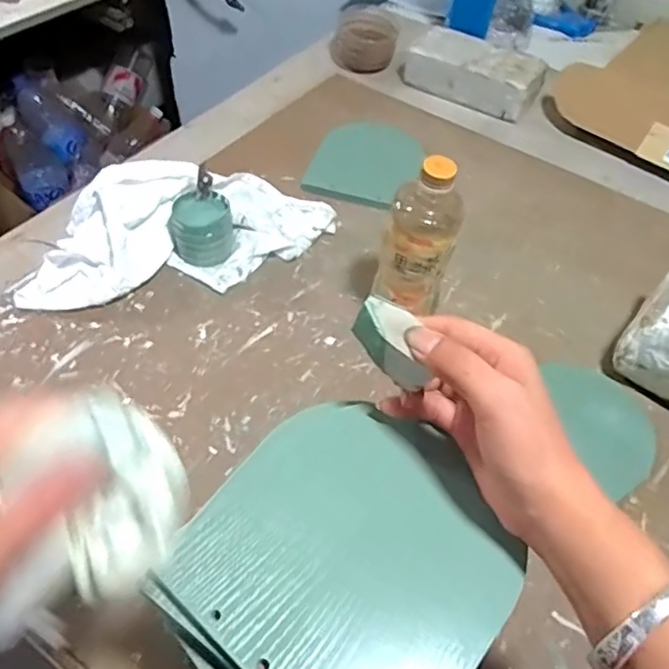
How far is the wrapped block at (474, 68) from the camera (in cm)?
95.9
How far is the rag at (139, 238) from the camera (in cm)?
69.7
